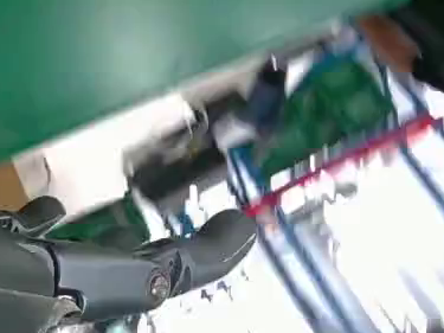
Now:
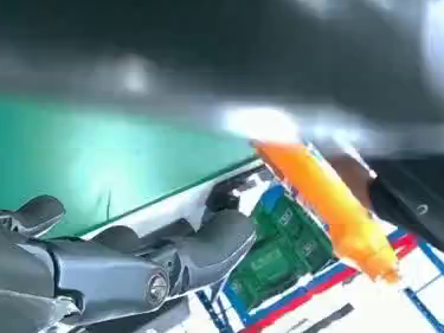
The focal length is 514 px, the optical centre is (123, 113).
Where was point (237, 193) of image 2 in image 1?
[286, 66]
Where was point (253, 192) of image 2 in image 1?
[303, 66]
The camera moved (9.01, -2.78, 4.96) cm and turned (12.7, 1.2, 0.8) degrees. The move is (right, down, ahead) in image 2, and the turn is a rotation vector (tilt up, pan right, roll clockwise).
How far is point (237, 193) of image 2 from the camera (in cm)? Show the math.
In image 1: (286, 66)
Lens distortion: small
Corrected for the turn = (286, 66) rotated by (-12.7, -1.2, -0.8) degrees = (275, 178)
Shift in x = 275 - 237 = 38 px
Pixels from centre = 275 - 123 = 152 px
Depth = (focal length · move right - pixels from centre · move ahead) / shift = (514 · 9.01 - 152 · 4.96) / 38 = (4631.14 - 753.92) / 38 = 3877.22 / 38 = 102.0 cm
